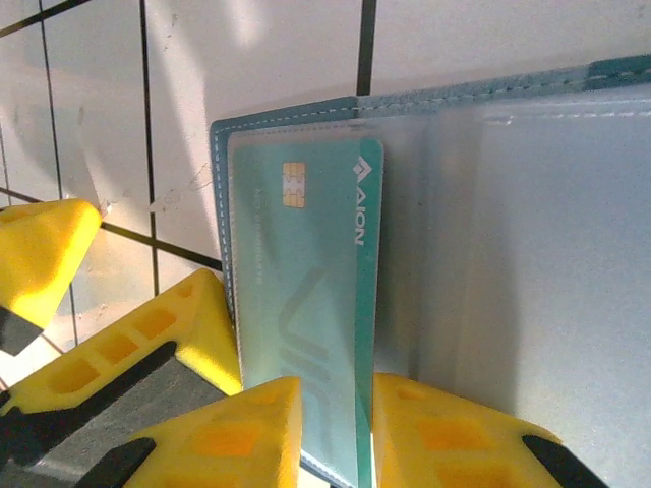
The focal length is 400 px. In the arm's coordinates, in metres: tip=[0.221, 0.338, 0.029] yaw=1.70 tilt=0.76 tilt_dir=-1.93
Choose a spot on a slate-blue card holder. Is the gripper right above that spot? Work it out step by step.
Slate-blue card holder: pixel (529, 254)
Spot straight below the gripper: (334, 396)
Offset right in the picture ≈ 0.037 m
Offset up in the picture ≈ 0.035 m
Picture right, in the arm's axes = (cos(yaw), sin(yaw)) = (cos(1.70), sin(1.70)) = (-0.129, 0.992)
Picture up, in the arm's axes = (-sin(yaw), cos(yaw)) = (-0.992, -0.129)
Move = offset right * picture right + offset up * picture up = 0.037 * (-0.129, 0.992) + 0.035 * (-0.992, -0.129) = (-0.039, 0.032) m
Target = tip + move = (0.221, 0.338) + (-0.039, 0.032) = (0.182, 0.370) m
Distance to move = sqrt((-0.039)^2 + 0.032^2) = 0.050 m
Lined up (within 0.02 m)? 0.050 >= 0.02, so no
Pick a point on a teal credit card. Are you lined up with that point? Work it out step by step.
Teal credit card: pixel (305, 285)
Spot straight below the gripper: (334, 396)
Offset right in the picture ≈ -0.007 m
Offset up in the picture ≈ 0.025 m
Picture right, in the arm's axes = (cos(yaw), sin(yaw)) = (cos(1.70), sin(1.70)) = (-0.129, 0.992)
Picture up, in the arm's axes = (-sin(yaw), cos(yaw)) = (-0.992, -0.129)
Move = offset right * picture right + offset up * picture up = -0.007 * (-0.129, 0.992) + 0.025 * (-0.992, -0.129) = (-0.024, -0.010) m
Target = tip + move = (0.221, 0.338) + (-0.024, -0.010) = (0.197, 0.328) m
Distance to move = sqrt((-0.024)^2 + (-0.010)^2) = 0.026 m
Lined up (within 0.02 m)? 0.026 >= 0.02, so no
